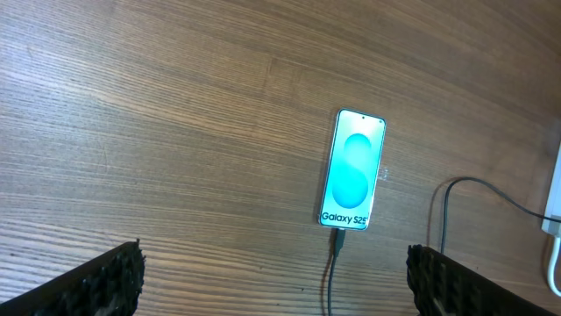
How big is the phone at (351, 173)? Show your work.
True size ≈ 14.6 cm
Opposite edges: (342, 228), (363, 113)
Size in the image = √((363 − 342)² + (228 − 113)²) = 117 px
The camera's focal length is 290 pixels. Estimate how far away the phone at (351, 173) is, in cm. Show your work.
Depth = focal length × true size ÷ size in the image = 290 × 14.6 ÷ 117 = 36.2 cm
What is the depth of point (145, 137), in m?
0.291
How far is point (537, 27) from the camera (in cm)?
46.2
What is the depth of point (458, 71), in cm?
41.5
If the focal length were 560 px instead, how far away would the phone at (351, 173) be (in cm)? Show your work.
Depth = focal length × true size ÷ size in the image = 560 × 14.6 ÷ 117 = 69.9 cm
